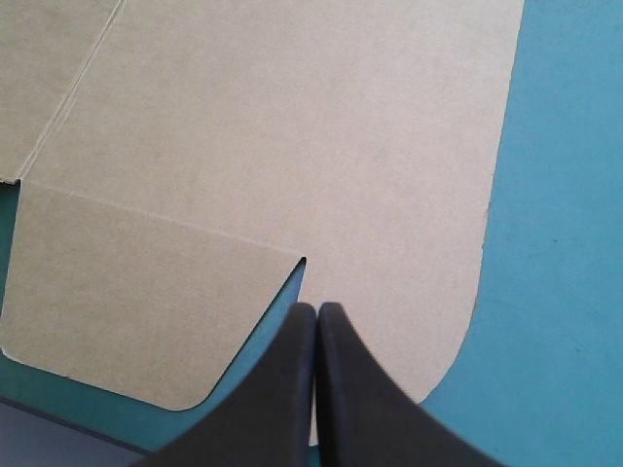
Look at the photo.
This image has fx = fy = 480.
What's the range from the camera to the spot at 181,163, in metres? Estimated at 0.303 m.
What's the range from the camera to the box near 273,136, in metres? Estimated at 0.312 m.
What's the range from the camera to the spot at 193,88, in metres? Estimated at 0.323 m.
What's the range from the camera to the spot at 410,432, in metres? Estimated at 0.068 m.
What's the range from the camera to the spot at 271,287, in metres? Estimated at 0.277 m.
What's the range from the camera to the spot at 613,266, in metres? Estimated at 0.290 m.
